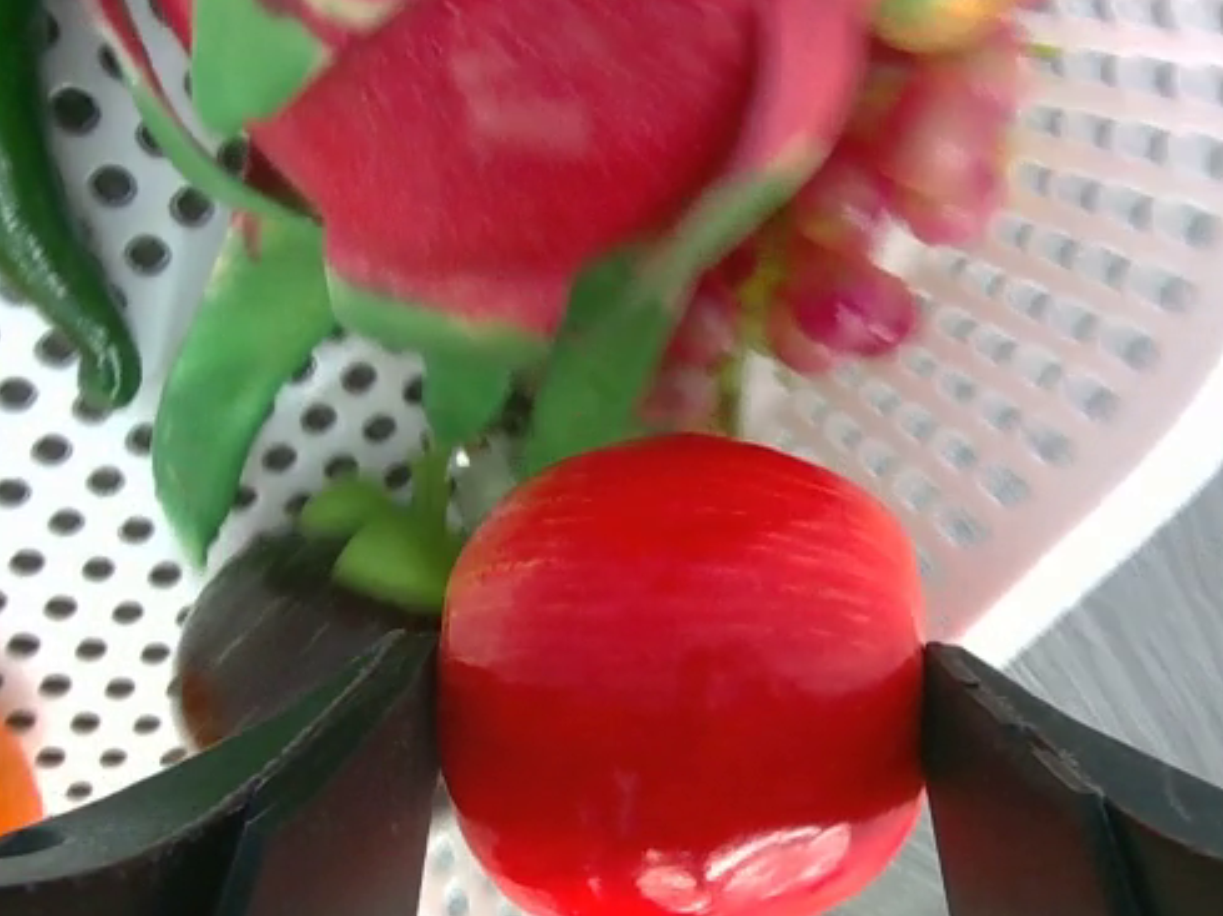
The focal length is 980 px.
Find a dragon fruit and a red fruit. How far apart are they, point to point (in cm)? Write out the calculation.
Dragon fruit: at (550, 113), depth ≈ 10.4 cm
Red fruit: at (665, 615), depth ≈ 11.8 cm
Difference in the image plane ≈ 5.6 cm
Depth difference = 11.8 − 10.4 = 1.4 cm
Straight-line distance = √(difference in the image plane² + depth difference²) = √(5.6² + 1.4²) = 5.8 cm
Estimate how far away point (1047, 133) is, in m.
0.190
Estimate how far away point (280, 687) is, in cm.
16.7
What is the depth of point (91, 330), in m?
0.166
